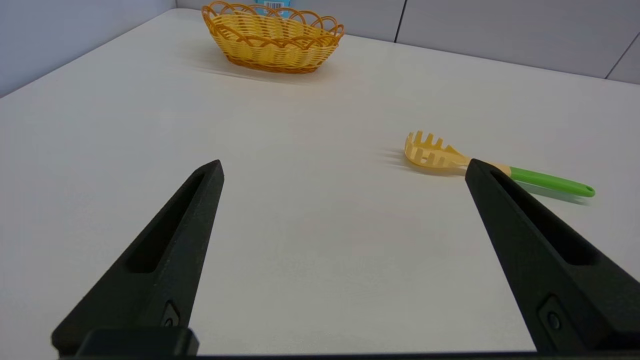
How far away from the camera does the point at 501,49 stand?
0.586 metres

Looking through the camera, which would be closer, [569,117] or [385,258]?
[385,258]

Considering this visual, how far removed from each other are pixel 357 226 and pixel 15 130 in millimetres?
290

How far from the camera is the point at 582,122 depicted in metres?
0.433

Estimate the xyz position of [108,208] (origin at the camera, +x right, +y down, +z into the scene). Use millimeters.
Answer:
(-146, 16, 217)

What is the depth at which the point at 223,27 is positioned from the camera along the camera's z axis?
38.4 centimetres

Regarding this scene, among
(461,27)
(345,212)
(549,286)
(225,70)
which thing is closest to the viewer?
(549,286)

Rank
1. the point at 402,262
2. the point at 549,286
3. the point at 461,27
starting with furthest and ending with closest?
1. the point at 461,27
2. the point at 402,262
3. the point at 549,286

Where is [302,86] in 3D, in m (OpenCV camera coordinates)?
(-0.028, -0.122, 0.400)

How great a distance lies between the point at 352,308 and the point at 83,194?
0.652 ft

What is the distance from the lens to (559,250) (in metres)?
0.082

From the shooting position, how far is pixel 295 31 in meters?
0.455

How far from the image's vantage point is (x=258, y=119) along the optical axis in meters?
0.327

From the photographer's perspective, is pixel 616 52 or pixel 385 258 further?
pixel 616 52

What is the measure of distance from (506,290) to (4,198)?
335 mm

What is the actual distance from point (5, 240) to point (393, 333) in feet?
0.758

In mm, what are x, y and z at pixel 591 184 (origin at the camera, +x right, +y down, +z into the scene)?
(267, 0, 320)

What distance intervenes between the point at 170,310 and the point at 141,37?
1.625 ft

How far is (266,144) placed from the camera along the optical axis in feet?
0.974

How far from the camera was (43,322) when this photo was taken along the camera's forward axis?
0.158 metres

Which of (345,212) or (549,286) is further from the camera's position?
(345,212)

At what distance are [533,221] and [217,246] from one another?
174mm

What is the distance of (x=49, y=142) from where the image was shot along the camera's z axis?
10.18 inches
